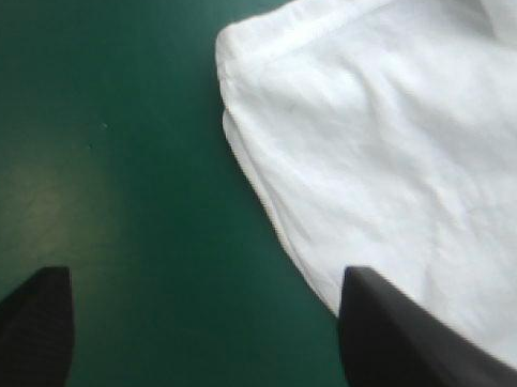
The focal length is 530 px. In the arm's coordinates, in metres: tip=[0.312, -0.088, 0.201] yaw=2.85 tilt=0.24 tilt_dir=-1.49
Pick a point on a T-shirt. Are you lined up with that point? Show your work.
T-shirt: pixel (401, 138)
Spot straight below the gripper: (231, 193)
Gap right in the picture: about 0.075 m
Gap up in the picture: about 0.025 m
Picture right, in the arm's axes = (cos(yaw), sin(yaw)) = (cos(2.85), sin(2.85)) = (-0.958, 0.287)
Picture up, in the arm's axes = (-sin(yaw), cos(yaw)) = (-0.287, -0.958)
Move = gap right * picture right + gap up * picture up = 0.075 * (-0.958, 0.287) + 0.025 * (-0.287, -0.958) = (-0.079, -0.002) m
New position = tip + move = (0.312, -0.088) + (-0.079, -0.002) = (0.233, -0.090) m
Distance to move = sqrt((-0.079)^2 + (-0.002)^2) = 0.079 m
Lined up (within 0.02 m)? 0.079 >= 0.02, so no
